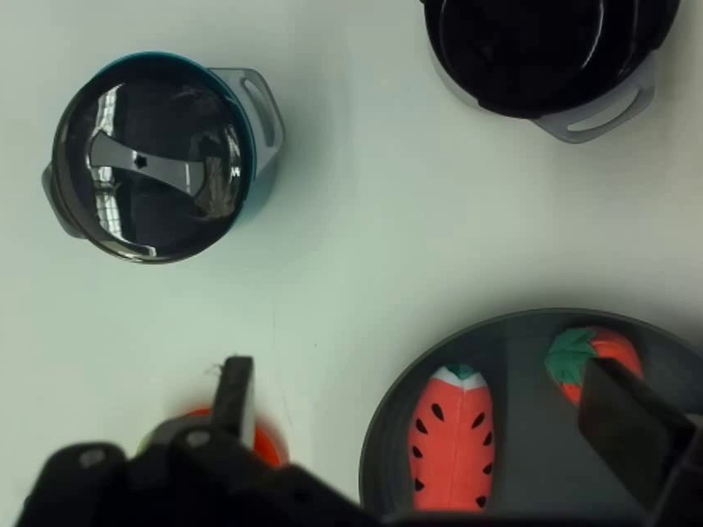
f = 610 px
<question>If the grey loop handle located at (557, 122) slid steadily rightward across the picture while the lid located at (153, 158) stayed put, would their side-to-side gap shrink at first?
A. no
B. yes</question>
<answer>A</answer>
<question>To line the lid up horizontally with the grey loop handle in the image, which way should it not slide, right or left?
A. right
B. left</question>
<answer>B</answer>
